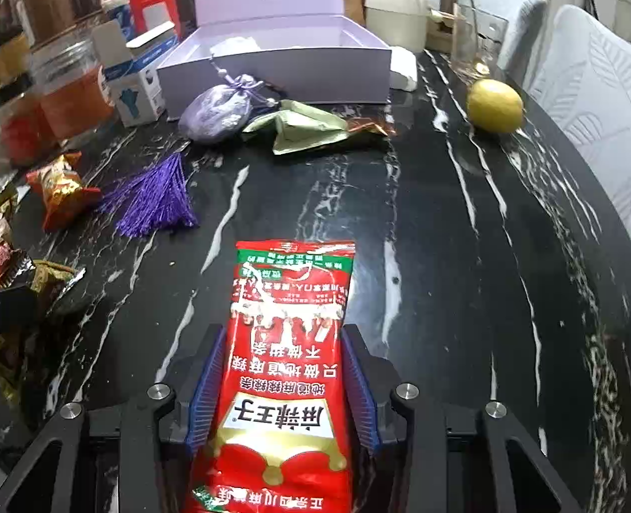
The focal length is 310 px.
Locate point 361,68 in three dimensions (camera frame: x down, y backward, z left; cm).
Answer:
(-17.1, -24.3, -4.7)

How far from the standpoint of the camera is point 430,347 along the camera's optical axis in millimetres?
130

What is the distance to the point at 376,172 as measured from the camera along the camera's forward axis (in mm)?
204

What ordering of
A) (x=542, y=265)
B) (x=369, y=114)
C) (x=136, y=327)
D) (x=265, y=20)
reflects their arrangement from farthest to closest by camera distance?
(x=265, y=20) > (x=369, y=114) > (x=542, y=265) > (x=136, y=327)

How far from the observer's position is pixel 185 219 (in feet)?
0.561

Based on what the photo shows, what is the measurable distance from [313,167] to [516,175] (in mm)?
172

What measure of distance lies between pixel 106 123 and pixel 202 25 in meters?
0.228

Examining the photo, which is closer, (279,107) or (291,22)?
(279,107)

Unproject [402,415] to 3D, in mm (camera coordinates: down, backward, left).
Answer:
(44, -76, -25)

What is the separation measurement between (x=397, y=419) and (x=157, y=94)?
12.95 inches

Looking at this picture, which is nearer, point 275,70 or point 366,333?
point 366,333

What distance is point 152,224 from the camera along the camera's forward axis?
171 mm

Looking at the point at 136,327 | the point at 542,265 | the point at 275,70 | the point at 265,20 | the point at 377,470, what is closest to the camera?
the point at 377,470

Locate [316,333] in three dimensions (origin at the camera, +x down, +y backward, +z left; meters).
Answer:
(0.030, -0.117, -0.001)

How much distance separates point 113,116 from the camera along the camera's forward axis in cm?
26.2

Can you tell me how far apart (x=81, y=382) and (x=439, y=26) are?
64.2 cm

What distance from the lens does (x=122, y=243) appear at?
163 millimetres

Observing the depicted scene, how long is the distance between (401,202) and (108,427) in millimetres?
185

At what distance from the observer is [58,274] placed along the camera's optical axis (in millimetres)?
112

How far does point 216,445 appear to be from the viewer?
0.281 ft

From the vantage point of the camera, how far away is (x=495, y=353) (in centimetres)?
12.6

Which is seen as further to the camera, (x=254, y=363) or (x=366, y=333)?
(x=366, y=333)

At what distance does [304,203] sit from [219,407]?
0.412 ft
